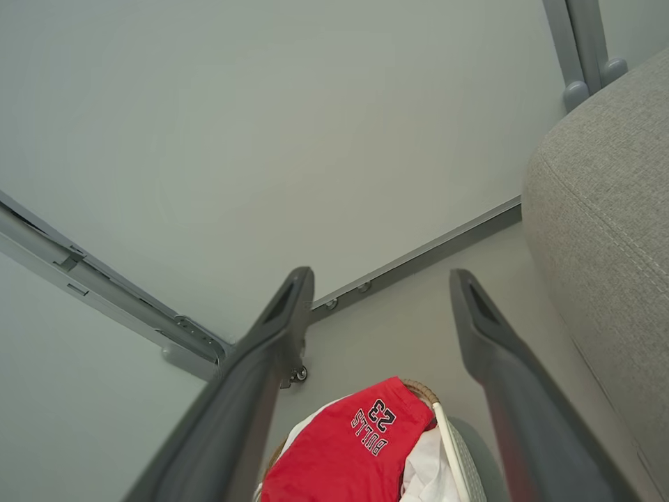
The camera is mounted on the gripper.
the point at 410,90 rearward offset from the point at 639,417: 319 mm
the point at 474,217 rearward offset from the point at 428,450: 306 mm
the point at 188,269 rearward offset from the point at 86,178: 134 mm
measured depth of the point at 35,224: 698 mm
